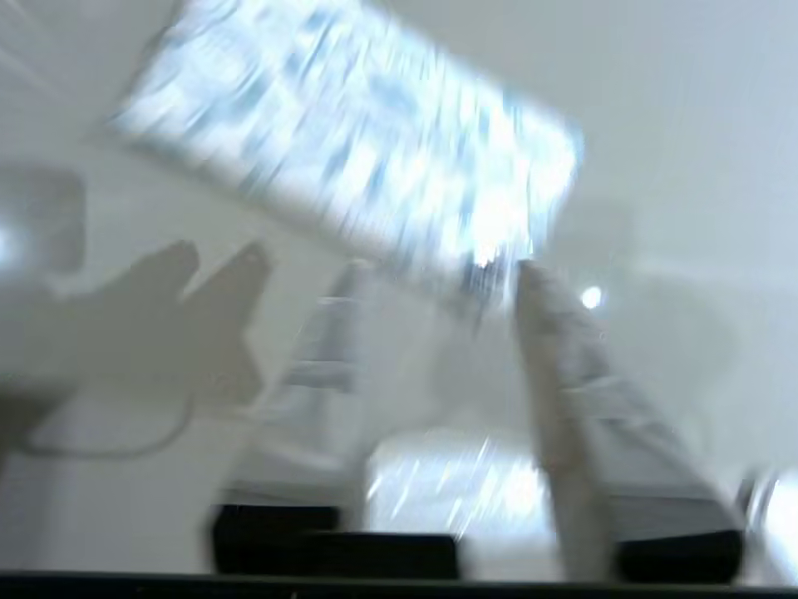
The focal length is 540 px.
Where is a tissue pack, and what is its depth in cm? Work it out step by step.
Location: (356, 141)
Opposite edges: (166, 31), (555, 220)
Size in pixels = sqrt((555 - 166)^2 + (220 - 31)^2) = 432 px
Physical size: about 29.7 cm
Depth = focal length * physical size / size in pixels = 540 * 29.7 / 432 = 37.1 cm
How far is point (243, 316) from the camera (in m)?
0.36
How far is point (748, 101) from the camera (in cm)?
45.4
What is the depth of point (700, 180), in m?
0.45
